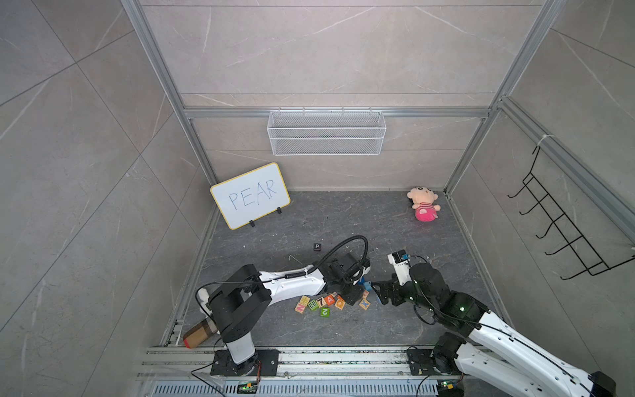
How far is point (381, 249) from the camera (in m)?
1.028
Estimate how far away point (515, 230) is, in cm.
86.8
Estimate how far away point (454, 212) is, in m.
1.214
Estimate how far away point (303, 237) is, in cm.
106.0
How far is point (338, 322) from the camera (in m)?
0.832
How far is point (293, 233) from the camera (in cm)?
107.3
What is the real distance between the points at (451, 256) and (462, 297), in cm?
49.3
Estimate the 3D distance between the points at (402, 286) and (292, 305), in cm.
40.9
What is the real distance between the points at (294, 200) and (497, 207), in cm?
86.8
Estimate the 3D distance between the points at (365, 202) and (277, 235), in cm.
45.7
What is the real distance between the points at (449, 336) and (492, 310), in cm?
30.5
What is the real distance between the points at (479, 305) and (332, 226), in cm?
65.6
